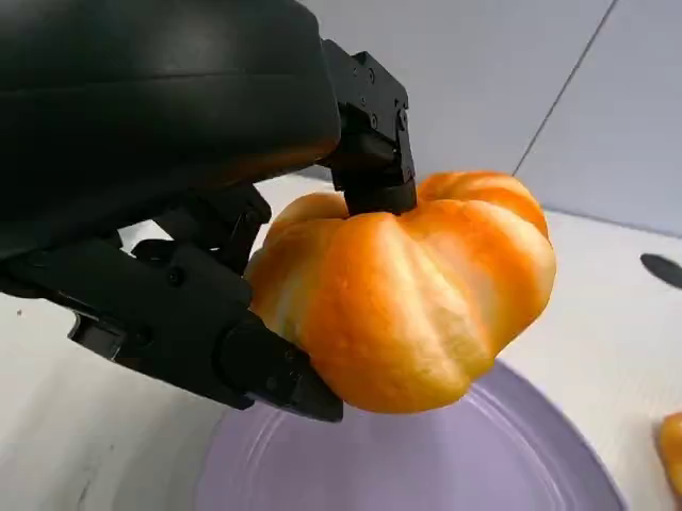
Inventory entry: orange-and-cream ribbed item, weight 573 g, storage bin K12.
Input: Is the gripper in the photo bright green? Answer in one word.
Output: No
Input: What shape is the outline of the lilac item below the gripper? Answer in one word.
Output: Round
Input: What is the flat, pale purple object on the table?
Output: It is a plate.
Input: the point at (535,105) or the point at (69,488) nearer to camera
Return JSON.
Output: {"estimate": "point at (69,488)"}
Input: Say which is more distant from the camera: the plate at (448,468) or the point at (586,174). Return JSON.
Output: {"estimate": "point at (586,174)"}
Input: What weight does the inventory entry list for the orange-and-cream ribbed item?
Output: 573 g
